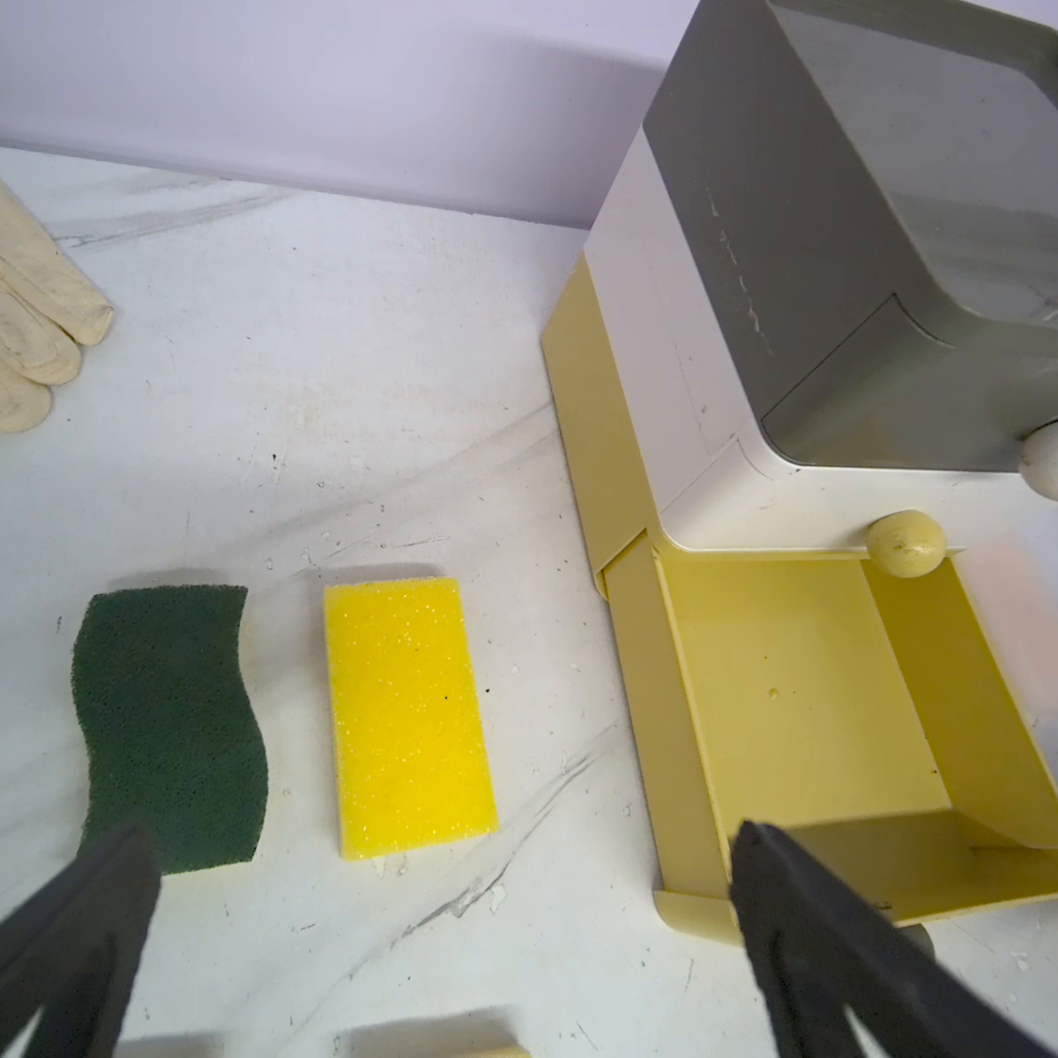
the yellow sponge located at (414, 780) distance from lens: 26 cm
the yellow sponge located at (414, 780) width estimate: 7 cm
